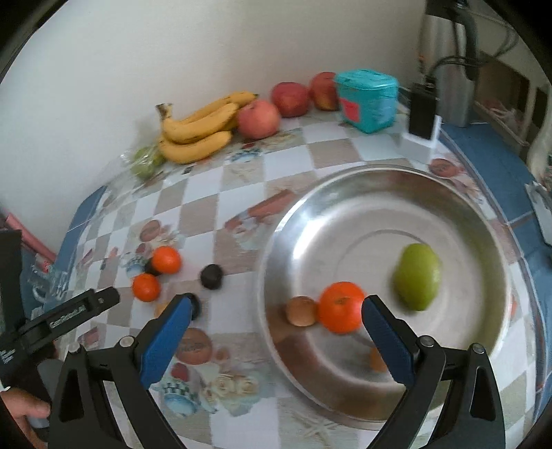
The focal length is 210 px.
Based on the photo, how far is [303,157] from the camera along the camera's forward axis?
0.275 meters

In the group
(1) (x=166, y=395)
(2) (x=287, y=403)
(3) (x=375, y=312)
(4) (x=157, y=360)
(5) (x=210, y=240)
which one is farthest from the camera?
(5) (x=210, y=240)

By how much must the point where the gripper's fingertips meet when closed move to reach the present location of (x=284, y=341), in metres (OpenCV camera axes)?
(0.006, 0.042, 0.018)

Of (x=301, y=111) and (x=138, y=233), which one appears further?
(x=301, y=111)

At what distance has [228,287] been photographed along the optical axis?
20.8 centimetres

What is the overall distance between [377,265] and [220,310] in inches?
6.14

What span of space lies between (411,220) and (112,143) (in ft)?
2.276

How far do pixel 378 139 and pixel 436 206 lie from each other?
14.6cm

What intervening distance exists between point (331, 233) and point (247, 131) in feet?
0.741

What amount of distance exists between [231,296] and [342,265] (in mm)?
110

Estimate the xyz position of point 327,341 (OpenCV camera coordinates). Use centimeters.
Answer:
(4.2, 8.5, 15.4)

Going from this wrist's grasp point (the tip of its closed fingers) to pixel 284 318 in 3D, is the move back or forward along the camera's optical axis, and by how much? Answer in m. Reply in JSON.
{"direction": "forward", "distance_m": 0.035}

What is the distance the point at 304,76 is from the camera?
1.131 ft

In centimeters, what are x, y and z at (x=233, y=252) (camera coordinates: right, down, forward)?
(-4.5, 1.7, 22.7)

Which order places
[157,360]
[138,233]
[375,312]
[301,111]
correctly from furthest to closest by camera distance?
[301,111] > [138,233] > [375,312] > [157,360]

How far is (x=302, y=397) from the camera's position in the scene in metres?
0.111

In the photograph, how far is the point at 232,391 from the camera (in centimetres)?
14.9

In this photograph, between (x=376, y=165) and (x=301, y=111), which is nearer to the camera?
(x=376, y=165)

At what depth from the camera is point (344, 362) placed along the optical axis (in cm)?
14.1

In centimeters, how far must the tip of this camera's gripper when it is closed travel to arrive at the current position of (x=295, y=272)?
6.4

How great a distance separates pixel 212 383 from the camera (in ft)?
0.512

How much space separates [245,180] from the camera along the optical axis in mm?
282

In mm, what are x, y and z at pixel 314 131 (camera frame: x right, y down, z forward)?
(63, -171, 306)

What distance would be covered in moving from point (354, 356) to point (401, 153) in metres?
0.255

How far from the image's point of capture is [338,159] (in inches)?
10.09

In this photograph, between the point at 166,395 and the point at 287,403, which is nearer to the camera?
the point at 287,403

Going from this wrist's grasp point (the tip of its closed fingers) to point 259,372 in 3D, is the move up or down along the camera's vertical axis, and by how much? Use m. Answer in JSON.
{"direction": "down", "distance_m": 0.079}
